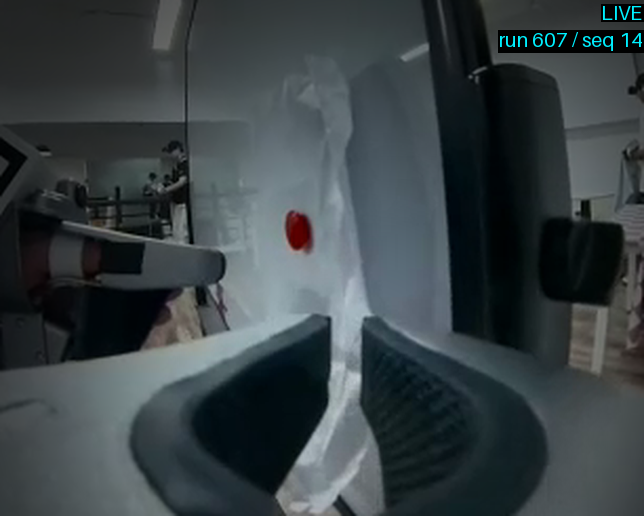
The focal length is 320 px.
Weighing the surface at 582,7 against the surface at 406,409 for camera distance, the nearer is the surface at 406,409.
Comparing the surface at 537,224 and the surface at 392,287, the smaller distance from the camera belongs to the surface at 537,224.
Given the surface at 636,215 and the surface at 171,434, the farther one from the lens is the surface at 636,215.
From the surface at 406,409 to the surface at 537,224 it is 0.063 m.
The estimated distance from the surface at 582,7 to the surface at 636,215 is 2.935 m.
